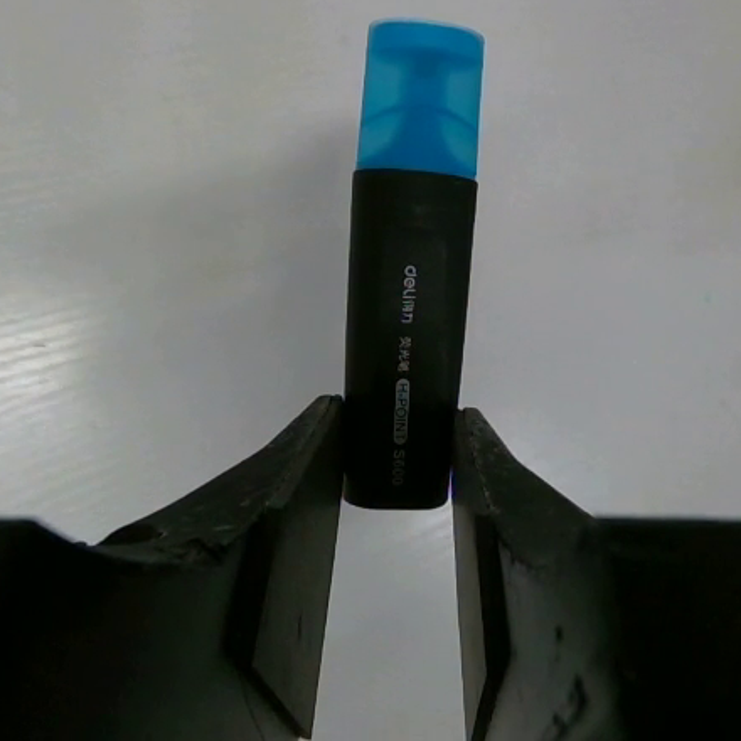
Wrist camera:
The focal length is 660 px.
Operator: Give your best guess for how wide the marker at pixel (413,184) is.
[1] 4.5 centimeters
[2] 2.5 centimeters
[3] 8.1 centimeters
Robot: [2]
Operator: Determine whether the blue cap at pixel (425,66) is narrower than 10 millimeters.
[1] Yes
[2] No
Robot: [2]
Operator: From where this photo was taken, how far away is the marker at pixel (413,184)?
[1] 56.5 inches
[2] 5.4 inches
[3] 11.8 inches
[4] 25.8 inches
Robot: [2]
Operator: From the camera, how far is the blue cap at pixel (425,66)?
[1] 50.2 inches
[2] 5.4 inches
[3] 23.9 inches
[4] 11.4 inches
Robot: [2]
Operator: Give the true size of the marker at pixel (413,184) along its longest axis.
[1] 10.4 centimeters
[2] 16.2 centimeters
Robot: [1]
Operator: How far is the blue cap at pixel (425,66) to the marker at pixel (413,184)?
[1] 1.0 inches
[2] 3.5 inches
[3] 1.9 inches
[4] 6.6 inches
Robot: [1]
